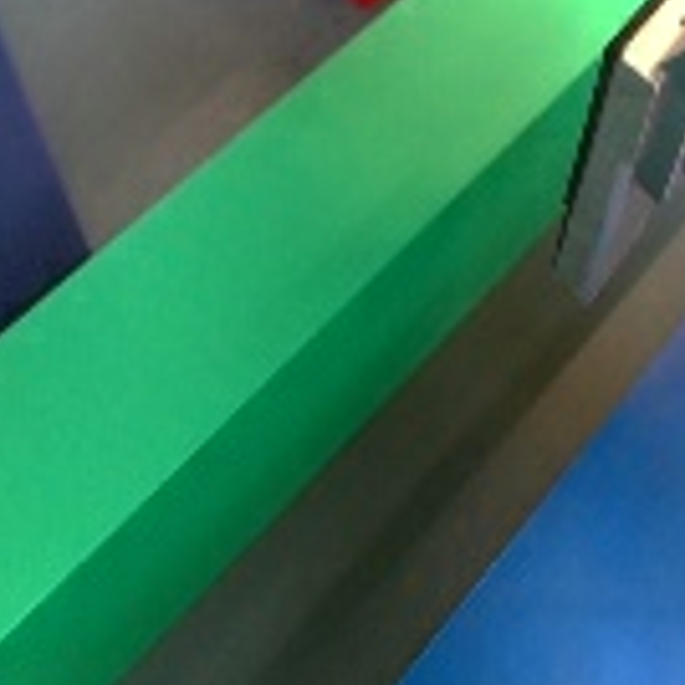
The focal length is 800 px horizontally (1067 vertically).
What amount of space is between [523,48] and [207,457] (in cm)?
8.7

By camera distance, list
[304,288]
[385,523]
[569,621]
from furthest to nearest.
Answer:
1. [385,523]
2. [304,288]
3. [569,621]

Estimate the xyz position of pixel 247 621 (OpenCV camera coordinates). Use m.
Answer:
(-0.018, 0.039, 0.157)

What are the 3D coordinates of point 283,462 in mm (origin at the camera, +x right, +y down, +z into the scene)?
(-11, 17, 154)

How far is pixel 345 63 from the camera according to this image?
16.1 centimetres

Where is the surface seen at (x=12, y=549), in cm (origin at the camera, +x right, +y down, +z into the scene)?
(-5.0, 2.4, 12.6)

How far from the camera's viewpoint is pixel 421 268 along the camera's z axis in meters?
0.151

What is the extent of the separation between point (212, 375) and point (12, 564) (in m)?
0.037

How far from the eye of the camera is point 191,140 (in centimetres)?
20.5

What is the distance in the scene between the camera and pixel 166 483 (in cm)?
12.9

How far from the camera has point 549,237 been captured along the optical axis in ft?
0.605

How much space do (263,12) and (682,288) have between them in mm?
124

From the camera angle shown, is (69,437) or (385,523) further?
(385,523)

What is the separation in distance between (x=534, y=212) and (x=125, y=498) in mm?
98

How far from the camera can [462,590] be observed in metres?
0.156

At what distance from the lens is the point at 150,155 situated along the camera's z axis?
0.204 metres

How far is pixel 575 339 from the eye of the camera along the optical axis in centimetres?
17.4

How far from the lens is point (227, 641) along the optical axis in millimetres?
155

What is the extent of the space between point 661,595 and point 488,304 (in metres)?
0.073

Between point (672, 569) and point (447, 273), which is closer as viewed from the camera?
point (672, 569)

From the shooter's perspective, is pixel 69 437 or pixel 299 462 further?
pixel 299 462

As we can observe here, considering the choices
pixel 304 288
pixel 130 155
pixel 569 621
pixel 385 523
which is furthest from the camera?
pixel 130 155

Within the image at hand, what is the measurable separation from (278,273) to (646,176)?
6.3 cm
